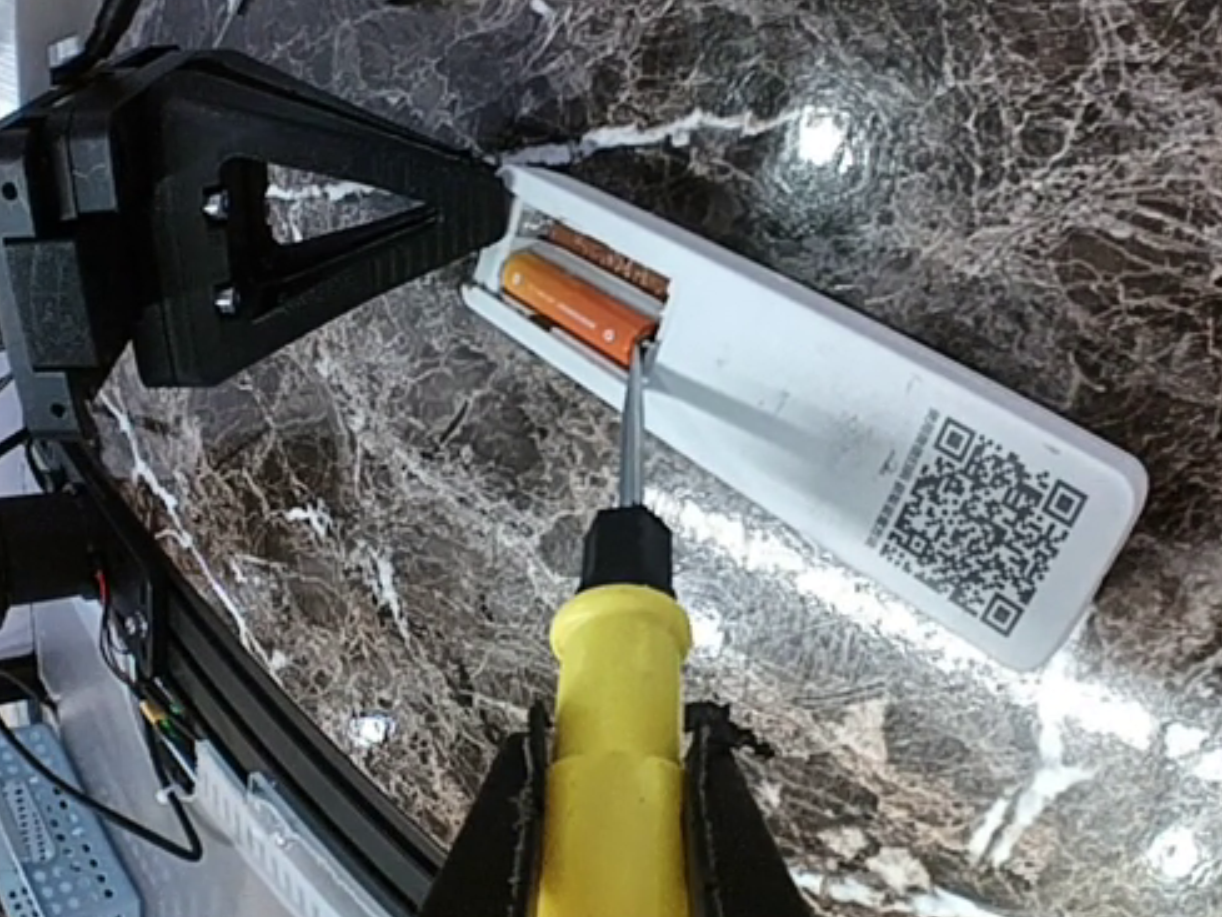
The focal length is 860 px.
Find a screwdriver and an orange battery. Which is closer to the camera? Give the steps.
Screwdriver: at (620, 640), depth ≈ 10.0 cm
Orange battery: at (571, 303), depth ≈ 17.8 cm
Compare the depths: 10.0 < 17.8
Closer to the camera: screwdriver
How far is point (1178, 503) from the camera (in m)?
0.12
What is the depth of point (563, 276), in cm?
18.2
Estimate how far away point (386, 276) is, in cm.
18.2
